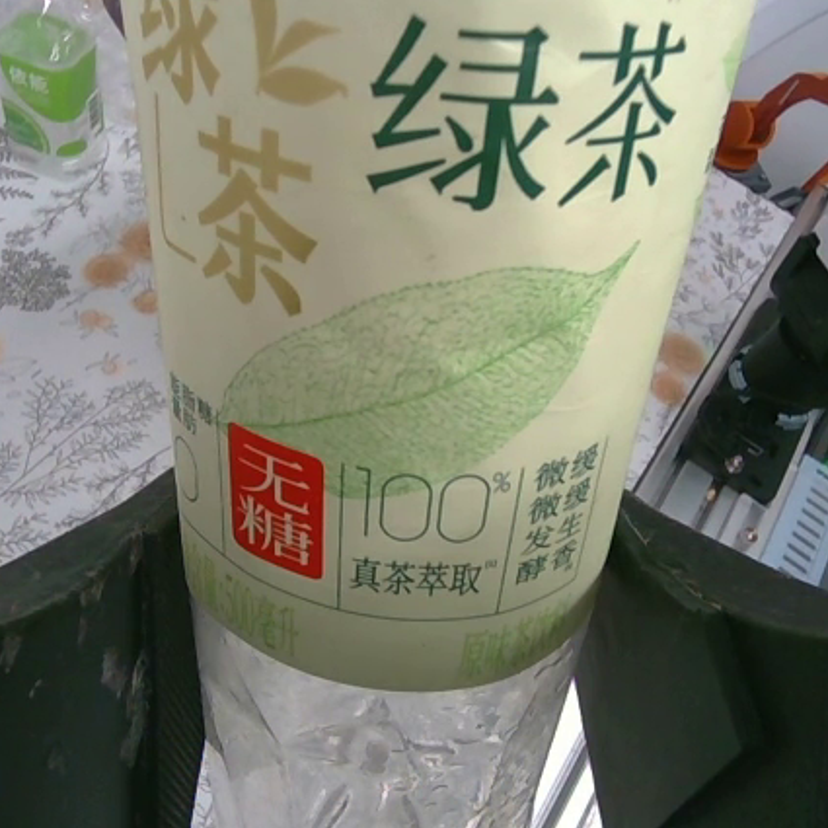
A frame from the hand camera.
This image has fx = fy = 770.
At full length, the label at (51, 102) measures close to 10 cm.
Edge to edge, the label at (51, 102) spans 6 cm.
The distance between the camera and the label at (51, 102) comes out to 51 cm.
